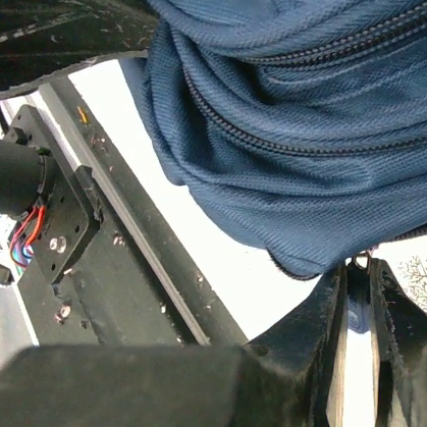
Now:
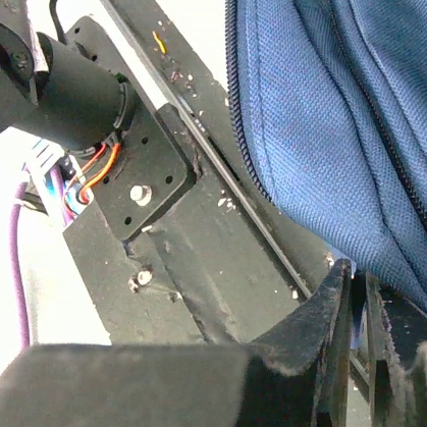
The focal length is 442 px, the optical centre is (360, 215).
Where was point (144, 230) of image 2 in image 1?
[65, 273]
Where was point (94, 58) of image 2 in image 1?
[30, 137]
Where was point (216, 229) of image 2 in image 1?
[113, 264]
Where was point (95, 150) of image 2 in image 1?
[28, 213]
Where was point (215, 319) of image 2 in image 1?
[114, 338]
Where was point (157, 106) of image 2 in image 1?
[74, 169]
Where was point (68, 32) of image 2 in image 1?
[12, 119]
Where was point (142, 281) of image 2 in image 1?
[64, 315]
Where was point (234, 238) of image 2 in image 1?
[125, 270]
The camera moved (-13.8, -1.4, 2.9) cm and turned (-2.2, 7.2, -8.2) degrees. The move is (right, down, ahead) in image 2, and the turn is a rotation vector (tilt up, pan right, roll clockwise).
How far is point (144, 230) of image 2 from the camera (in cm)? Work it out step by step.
Same point in image 1: (65, 273)
Lens distortion: too large to triangulate
Depth by eye: about 29.2 cm
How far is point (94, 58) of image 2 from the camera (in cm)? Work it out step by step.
Same point in image 1: (30, 137)
Lens distortion: too large to triangulate
Depth by eye: about 34.7 cm
